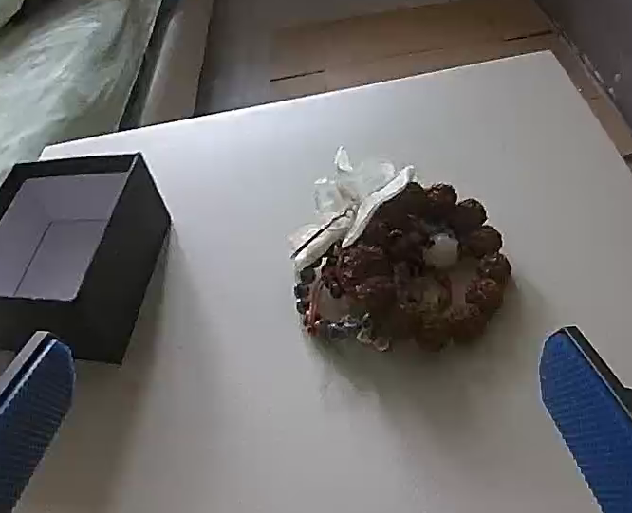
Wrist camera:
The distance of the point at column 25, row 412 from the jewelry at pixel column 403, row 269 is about 229 mm.
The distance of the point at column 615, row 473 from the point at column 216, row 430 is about 226 mm.
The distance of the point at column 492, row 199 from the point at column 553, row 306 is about 84 mm.
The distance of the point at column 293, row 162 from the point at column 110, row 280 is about 157 mm.
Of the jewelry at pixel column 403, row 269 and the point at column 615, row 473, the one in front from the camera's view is the point at column 615, row 473.
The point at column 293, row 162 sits 403 mm from the camera.
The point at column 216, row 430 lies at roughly 281 mm from the camera.
